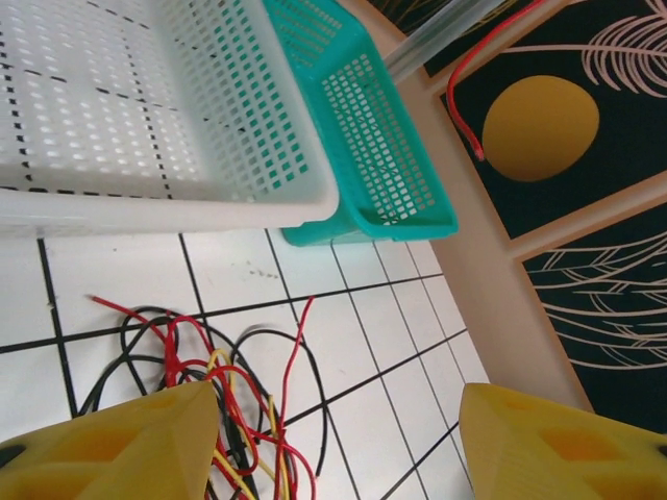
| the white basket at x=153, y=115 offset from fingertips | left: 6.3 inches, up: 0.8 inches, forward: 12.0 inches |
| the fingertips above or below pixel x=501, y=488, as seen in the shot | above |
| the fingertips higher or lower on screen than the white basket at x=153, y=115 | lower |
